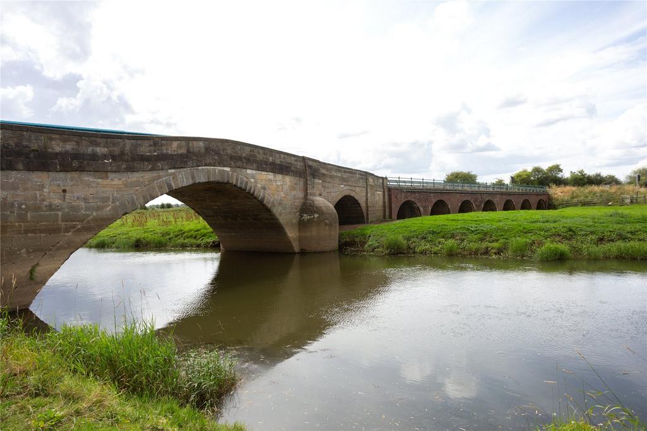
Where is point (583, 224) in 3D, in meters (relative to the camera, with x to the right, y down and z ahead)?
(11.16, 0.39, 17.23)

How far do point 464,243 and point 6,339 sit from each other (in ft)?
52.5

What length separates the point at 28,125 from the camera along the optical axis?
895 cm

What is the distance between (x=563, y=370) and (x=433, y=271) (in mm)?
7956

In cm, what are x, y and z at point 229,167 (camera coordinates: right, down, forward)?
(-343, -173, 1459)

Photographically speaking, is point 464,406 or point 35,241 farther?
point 35,241

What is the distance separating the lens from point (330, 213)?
1958cm

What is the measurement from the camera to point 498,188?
48.3 meters

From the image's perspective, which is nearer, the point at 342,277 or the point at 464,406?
the point at 464,406

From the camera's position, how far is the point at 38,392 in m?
3.71

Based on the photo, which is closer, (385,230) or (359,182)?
(385,230)

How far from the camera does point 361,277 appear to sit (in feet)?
41.9

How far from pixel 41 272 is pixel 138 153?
3877mm

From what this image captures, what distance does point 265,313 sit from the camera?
889cm

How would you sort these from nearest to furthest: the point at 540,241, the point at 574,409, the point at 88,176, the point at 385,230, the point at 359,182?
the point at 574,409 < the point at 88,176 < the point at 540,241 < the point at 385,230 < the point at 359,182

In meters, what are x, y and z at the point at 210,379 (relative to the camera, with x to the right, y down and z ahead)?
(-1.41, 2.03, 4.98)

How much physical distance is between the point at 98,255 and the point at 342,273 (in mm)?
14465

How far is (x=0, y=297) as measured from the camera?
784cm

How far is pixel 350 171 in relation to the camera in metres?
24.5

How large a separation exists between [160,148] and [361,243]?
11.1 metres

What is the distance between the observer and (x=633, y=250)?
14.3 m

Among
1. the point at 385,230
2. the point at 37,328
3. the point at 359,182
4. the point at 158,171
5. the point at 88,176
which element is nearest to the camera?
the point at 37,328

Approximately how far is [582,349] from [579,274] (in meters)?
6.77
